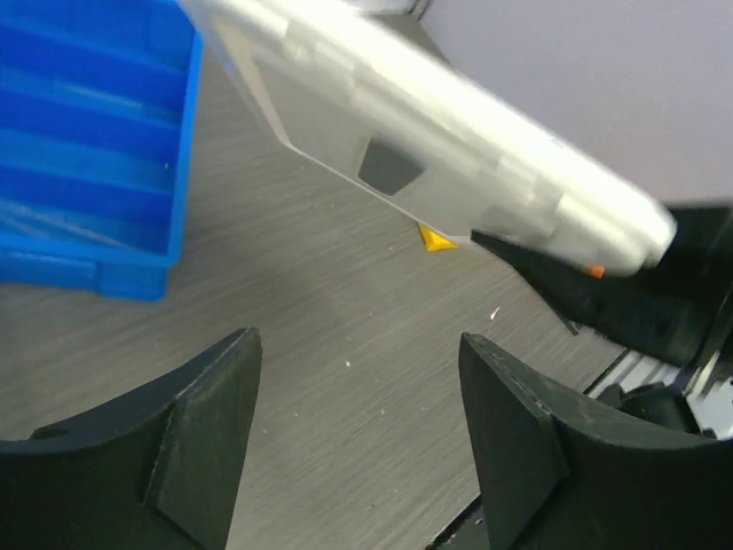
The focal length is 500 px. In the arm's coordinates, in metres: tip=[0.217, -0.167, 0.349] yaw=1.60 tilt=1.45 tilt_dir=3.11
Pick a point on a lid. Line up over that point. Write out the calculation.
Lid: at (361, 102)
Where the gripper would land: (196, 496)
Gap right in the picture ≈ -0.006 m (measured parallel to the ground, though from here the point appears right of the landing spot)
Gap up in the picture ≈ 0.084 m
Picture right, in the arm's axes = (cos(yaw), sin(yaw)) = (cos(1.60), sin(1.60)) = (-0.029, 1.000)
Picture up, in the arm's axes = (-sin(yaw), cos(yaw)) = (-1.000, -0.029)
Move = gap right · picture right + gap up · picture up = -0.006 · (-0.029, 1.000) + 0.084 · (-1.000, -0.029) = (-0.084, -0.008) m
Goal = tip + move = (0.217, -0.167) + (-0.084, -0.008) = (0.133, -0.175) m
Length of the move = √((-0.084)² + (-0.008)²) = 0.084 m
Lined up already (within 0.02 m)? 0.084 ≥ 0.02, so no
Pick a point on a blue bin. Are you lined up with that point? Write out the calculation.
Blue bin: at (33, 197)
Where the gripper would land: (196, 496)
Gap right in the picture ≈ -0.189 m
Gap up in the picture ≈ 0.237 m
Picture right, in the arm's axes = (cos(yaw), sin(yaw)) = (cos(1.60), sin(1.60)) = (-0.029, 1.000)
Picture up, in the arm's axes = (-sin(yaw), cos(yaw)) = (-1.000, -0.029)
Move = gap right · picture right + gap up · picture up = -0.189 · (-0.029, 1.000) + 0.237 · (-1.000, -0.029) = (-0.232, -0.196) m
Goal = tip + move = (0.217, -0.167) + (-0.232, -0.196) = (-0.015, -0.363) m
Length of the move = √((-0.232)² + (-0.196)²) = 0.304 m
Lined up (within 0.02 m)? 0.304 ≥ 0.02, so no
